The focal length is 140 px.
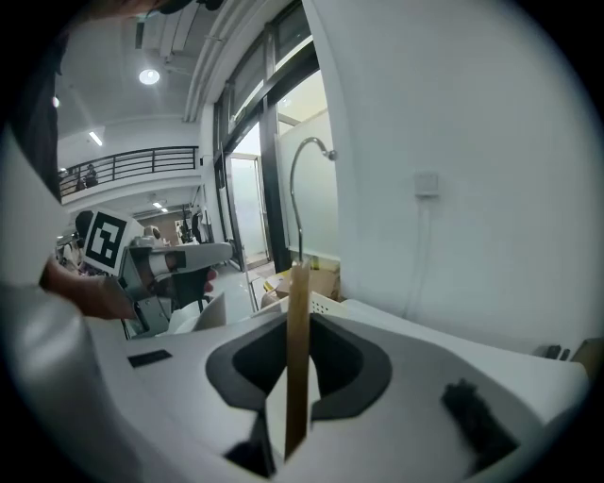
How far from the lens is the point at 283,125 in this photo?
1375 mm

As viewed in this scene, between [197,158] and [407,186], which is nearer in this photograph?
[407,186]

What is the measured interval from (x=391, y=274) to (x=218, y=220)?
3.74 metres

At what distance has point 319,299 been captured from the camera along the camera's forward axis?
36.5 centimetres

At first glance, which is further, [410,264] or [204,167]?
[204,167]

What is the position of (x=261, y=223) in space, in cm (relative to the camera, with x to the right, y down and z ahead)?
(-92.9, -43.4, 312.6)

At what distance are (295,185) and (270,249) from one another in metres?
2.13

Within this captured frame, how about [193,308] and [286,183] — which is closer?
[286,183]

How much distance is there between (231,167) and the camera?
248.9cm

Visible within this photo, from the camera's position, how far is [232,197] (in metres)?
2.59

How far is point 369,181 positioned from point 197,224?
12.669ft

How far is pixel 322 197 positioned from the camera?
1.15 meters

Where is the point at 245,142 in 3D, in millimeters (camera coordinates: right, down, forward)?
(-1050, -1828, 2200)

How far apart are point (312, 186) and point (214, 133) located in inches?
146.71

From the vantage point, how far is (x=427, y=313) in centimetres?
44.7

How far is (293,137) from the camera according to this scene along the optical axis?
1194mm

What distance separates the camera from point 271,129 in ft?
4.31

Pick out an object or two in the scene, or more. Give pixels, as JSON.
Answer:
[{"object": "railed mezzanine", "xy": [128, 168]}]
